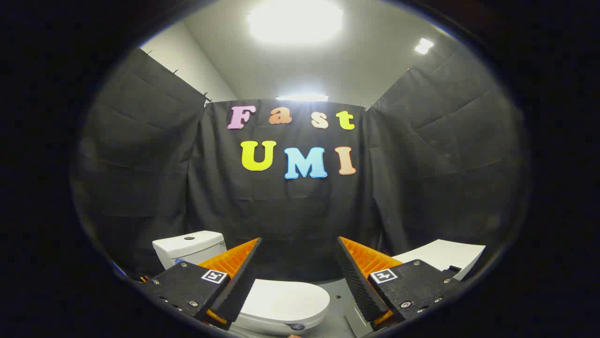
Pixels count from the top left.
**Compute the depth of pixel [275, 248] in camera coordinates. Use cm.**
around 105 centimetres

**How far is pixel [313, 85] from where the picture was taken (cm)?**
around 288 centimetres

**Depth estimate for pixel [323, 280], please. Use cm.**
around 102 centimetres

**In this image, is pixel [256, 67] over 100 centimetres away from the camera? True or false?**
true

